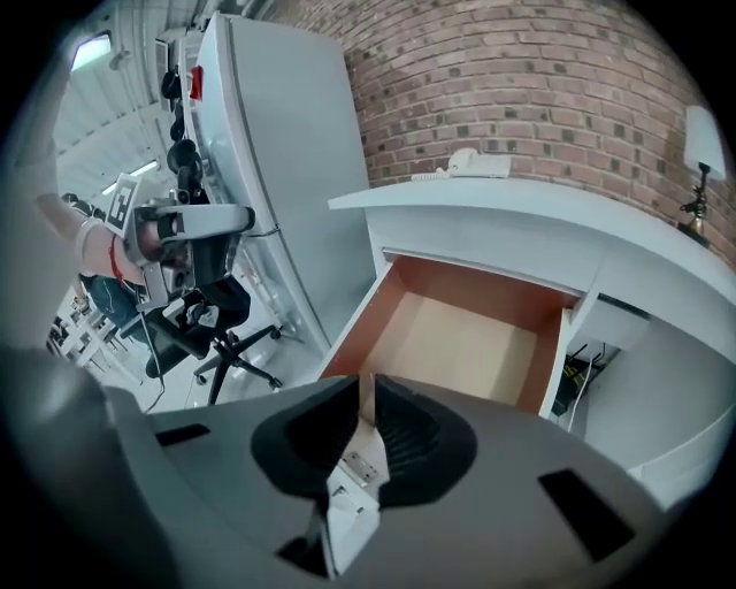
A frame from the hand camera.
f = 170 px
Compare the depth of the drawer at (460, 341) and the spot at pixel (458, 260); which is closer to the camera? spot at pixel (458, 260)
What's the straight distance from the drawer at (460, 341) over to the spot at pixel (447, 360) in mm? 42
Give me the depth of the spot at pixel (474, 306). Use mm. 281
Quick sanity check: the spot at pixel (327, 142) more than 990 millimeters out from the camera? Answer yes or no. no
